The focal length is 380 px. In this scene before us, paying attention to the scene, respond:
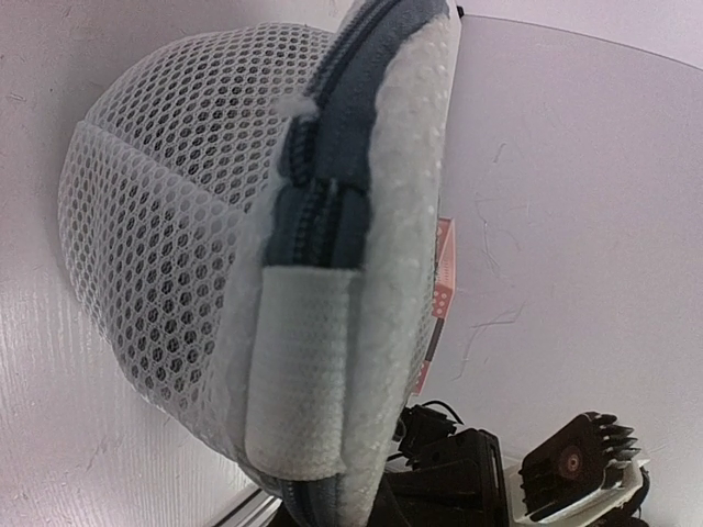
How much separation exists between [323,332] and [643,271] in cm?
77.7

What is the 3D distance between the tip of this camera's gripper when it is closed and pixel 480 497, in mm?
107

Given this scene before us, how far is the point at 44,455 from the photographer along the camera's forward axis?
11.2 centimetres

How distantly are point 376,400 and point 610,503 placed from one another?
14.0 cm

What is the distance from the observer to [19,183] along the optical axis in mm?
92

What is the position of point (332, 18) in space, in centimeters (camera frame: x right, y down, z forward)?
(-0.7, -17.5, 23.6)

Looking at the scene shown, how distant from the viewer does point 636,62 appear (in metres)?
0.541

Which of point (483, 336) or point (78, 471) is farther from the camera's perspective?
point (483, 336)

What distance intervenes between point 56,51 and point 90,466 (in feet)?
0.598

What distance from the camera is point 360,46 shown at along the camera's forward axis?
0.058 m

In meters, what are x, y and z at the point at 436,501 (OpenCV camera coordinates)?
(0.044, 0.113, 0.146)

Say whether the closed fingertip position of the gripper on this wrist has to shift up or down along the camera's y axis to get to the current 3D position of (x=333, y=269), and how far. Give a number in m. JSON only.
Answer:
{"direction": "up", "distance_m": 0.051}

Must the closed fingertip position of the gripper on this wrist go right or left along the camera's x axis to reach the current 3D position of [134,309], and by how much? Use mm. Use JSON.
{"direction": "left", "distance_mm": 56}

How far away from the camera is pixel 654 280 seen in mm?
559

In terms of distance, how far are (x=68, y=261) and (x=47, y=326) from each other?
2.9 cm

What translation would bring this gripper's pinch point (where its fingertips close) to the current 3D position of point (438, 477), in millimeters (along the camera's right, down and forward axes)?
(47, 52, 61)

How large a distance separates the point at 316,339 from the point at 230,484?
0.285 meters

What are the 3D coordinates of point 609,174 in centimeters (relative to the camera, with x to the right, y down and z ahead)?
(51.6, -16.2, 58.8)

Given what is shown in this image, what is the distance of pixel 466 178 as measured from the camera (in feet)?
2.288

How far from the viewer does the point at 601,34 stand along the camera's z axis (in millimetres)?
551

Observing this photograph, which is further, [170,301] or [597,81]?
[597,81]

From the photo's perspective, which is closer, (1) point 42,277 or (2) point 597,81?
(1) point 42,277

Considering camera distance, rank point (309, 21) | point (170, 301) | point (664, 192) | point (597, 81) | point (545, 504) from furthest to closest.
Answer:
point (597, 81), point (664, 192), point (309, 21), point (545, 504), point (170, 301)

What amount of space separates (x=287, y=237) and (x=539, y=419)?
2.645ft

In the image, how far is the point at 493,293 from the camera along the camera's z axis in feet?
2.260

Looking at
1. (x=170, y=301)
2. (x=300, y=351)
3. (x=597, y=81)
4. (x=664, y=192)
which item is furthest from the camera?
(x=597, y=81)

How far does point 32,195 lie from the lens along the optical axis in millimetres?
98
